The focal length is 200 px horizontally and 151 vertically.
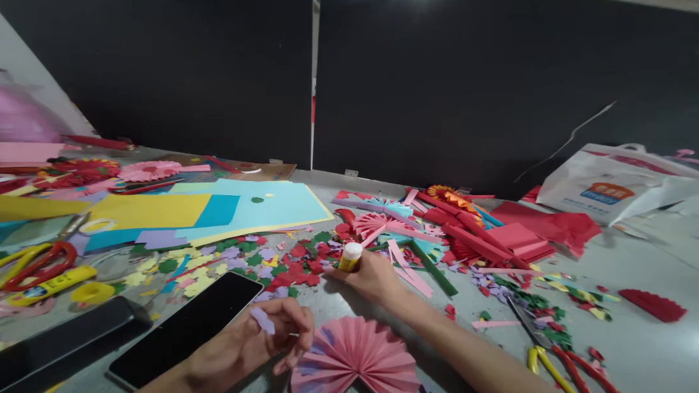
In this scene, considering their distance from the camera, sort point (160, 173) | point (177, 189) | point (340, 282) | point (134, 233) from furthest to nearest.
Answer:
point (160, 173)
point (177, 189)
point (134, 233)
point (340, 282)

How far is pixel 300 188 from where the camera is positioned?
61.8cm

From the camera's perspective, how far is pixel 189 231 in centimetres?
41.5

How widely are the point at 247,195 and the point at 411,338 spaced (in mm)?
532

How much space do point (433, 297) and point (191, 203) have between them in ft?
1.95

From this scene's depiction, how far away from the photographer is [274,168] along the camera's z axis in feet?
2.35

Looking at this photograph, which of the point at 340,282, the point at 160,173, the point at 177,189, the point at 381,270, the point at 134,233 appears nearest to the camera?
the point at 381,270

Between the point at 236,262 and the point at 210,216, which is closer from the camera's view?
the point at 236,262

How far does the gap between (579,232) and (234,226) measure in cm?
92.3

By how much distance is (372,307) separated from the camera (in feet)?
1.04

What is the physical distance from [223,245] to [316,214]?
216 millimetres

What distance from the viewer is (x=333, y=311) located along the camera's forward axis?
30.6 centimetres

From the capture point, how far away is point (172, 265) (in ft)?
1.15

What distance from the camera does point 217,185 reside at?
0.58 m

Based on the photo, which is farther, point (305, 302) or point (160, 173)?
point (160, 173)

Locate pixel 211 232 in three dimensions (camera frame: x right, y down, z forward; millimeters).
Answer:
(-287, 100, 418)

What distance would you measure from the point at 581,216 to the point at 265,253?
0.87m

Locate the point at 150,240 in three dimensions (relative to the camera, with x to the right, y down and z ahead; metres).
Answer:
(-0.381, 0.112, 0.386)

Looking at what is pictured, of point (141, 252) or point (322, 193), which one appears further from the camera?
point (322, 193)

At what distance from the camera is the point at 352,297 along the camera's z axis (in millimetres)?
333

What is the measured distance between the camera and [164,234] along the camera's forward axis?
402mm

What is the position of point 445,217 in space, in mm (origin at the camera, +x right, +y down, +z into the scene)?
(266, 76, 558)

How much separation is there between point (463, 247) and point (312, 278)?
337mm
